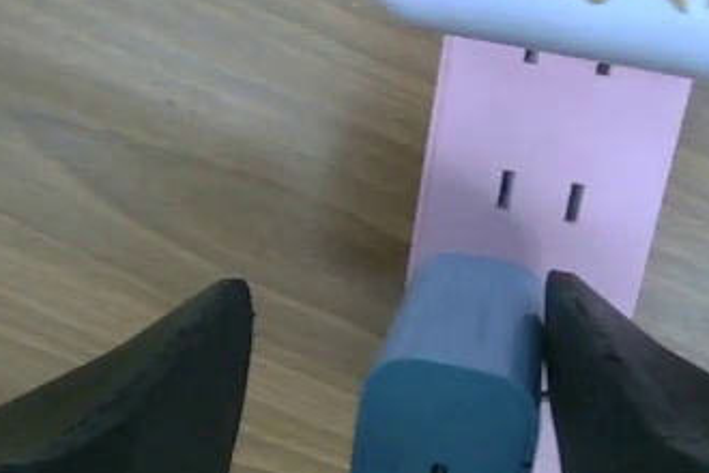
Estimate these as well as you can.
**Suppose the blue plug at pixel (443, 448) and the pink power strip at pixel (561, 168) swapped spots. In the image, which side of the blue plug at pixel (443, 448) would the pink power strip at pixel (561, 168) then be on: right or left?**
Left

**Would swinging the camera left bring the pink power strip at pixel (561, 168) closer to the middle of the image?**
No

